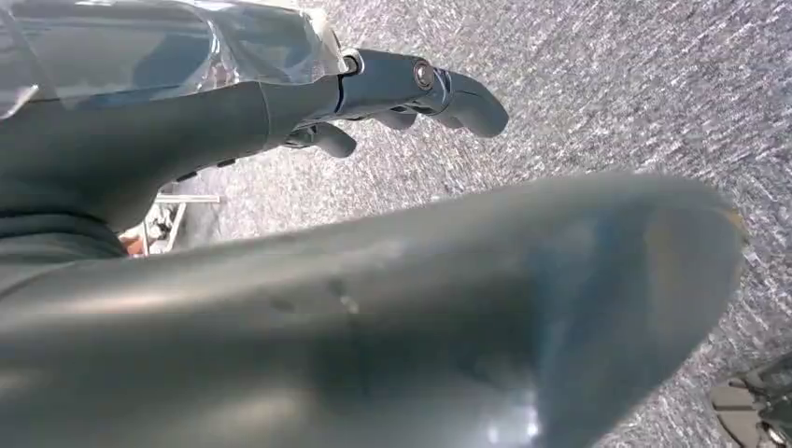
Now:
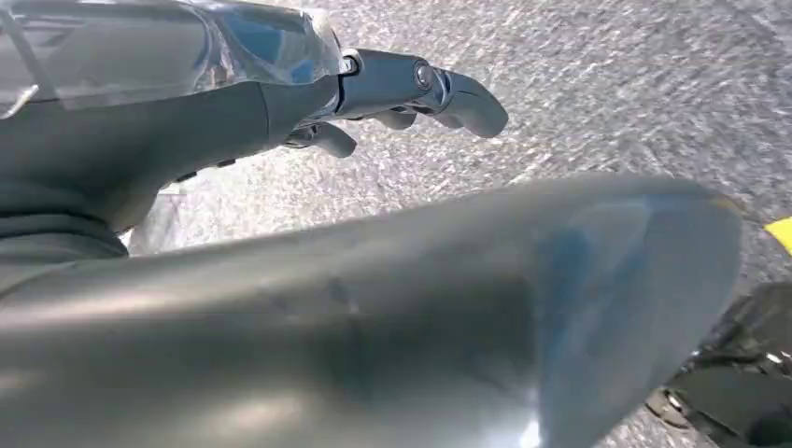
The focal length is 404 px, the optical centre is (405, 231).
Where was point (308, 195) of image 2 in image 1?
[360, 199]
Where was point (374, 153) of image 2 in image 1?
[439, 151]
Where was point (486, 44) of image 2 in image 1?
[586, 15]
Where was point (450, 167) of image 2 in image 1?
[537, 164]
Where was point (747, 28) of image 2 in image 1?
out of view
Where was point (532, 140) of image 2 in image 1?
[653, 127]
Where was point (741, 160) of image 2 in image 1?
out of view
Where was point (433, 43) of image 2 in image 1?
[515, 20]
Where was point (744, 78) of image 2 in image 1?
out of view
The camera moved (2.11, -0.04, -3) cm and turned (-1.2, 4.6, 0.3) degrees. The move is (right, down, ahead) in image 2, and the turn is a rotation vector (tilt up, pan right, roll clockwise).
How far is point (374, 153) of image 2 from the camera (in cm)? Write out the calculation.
Same point in image 1: (439, 151)
Lens distortion: small
With the camera's turn undone = (439, 151) rotated by (1.2, -4.6, -0.3) degrees = (406, 142)
Parallax in x = 406 − 374 = 32 px
Pixels from centre = 406 − 405 = 1 px
Depth = (focal length × move right − pixels from centre × move ahead) ÷ parallax = (404 × 2.11 − 1 × (-3)) ÷ 32 = (852.44 − (-3)) ÷ 32 = 855.44 ÷ 32 = 26.7 cm
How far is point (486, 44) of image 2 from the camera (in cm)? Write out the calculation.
Same point in image 1: (586, 15)
Lens distortion: small
With the camera's turn undone = (586, 15) rotated by (1.2, -4.6, -0.3) degrees = (549, 10)
Parallax in x = 549 − 486 = 63 px
Pixels from centre = 549 − 405 = 144 px
Depth = (focal length × move right − pixels from centre × move ahead) ÷ parallax = (404 × 2.11 − 144 × (-3)) ÷ 63 = (852.44 − (-432)) ÷ 63 = 1284.44 ÷ 63 = 20.4 cm
